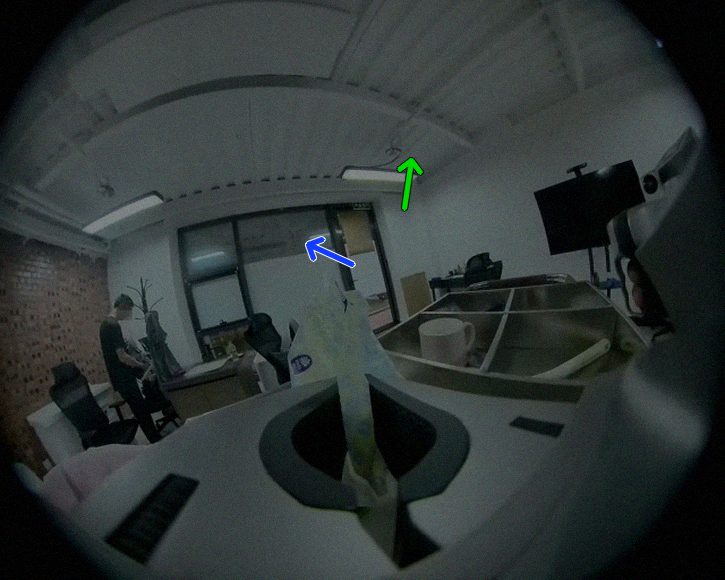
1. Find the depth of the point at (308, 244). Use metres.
Estimated at 3.16 meters.
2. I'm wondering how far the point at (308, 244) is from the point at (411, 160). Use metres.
roughly 2.59 meters
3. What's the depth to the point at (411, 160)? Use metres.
That's 2.79 meters.
